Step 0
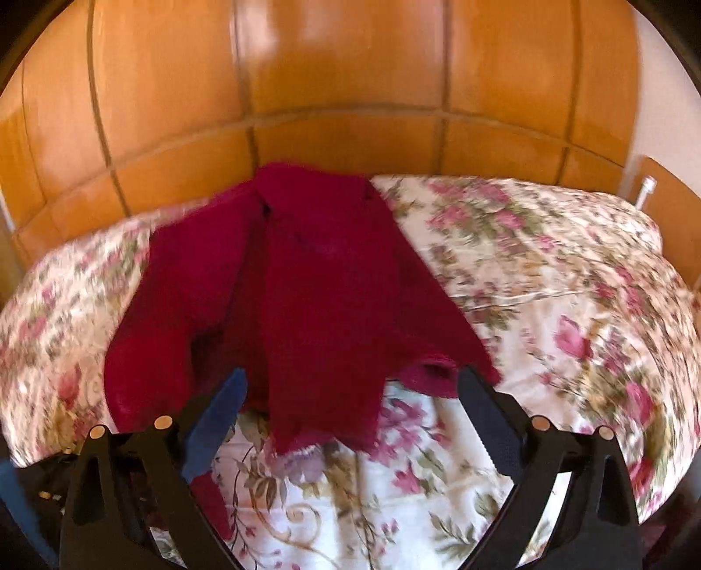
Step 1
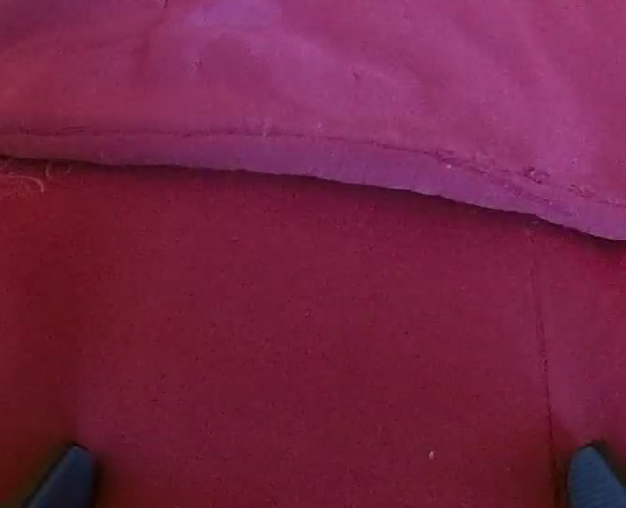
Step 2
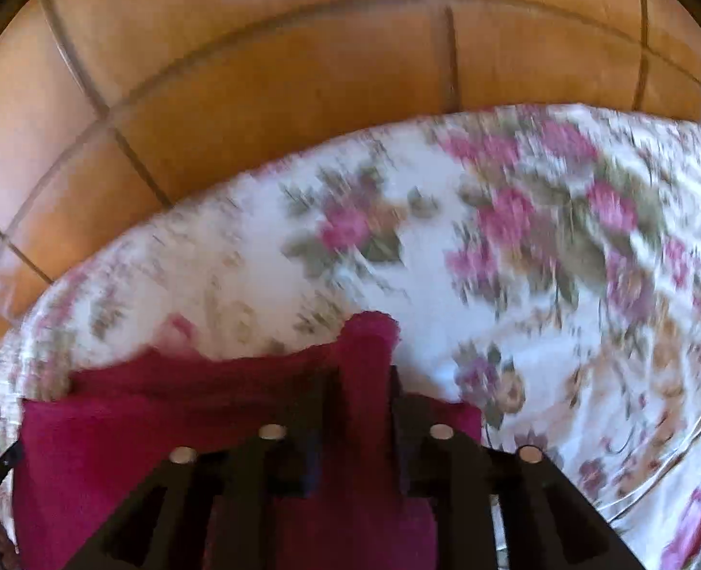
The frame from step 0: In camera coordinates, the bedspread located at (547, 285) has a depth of 27 centimeters.
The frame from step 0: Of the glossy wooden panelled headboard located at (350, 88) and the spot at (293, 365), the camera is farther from the glossy wooden panelled headboard located at (350, 88).
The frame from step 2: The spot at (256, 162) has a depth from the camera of 32 centimeters.
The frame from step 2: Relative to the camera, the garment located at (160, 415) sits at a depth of 13 centimeters.
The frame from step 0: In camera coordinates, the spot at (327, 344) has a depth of 18 centimeters.
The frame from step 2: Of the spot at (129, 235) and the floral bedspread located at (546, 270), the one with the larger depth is the spot at (129, 235).
